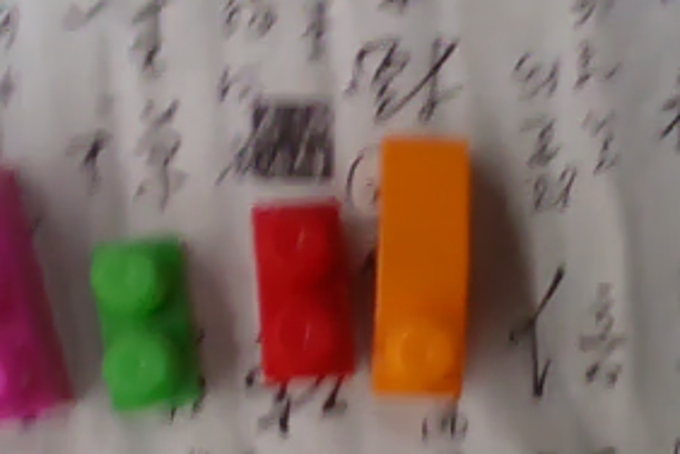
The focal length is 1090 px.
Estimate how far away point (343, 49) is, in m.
0.404
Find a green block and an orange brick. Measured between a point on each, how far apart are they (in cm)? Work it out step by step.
Green block: pixel (138, 276), depth ≈ 36.7 cm
Orange brick: pixel (423, 211), depth ≈ 37.5 cm
Gap in the image plane ≈ 9.9 cm
Depth gap = 37.5 - 36.7 = 0.8 cm
Distance = sqrt(gap in the image plane^2 + depth gap^2) = sqrt(9.9^2 + 0.8^2) = 9.9 cm
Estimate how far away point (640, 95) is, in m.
0.408
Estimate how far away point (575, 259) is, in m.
0.409
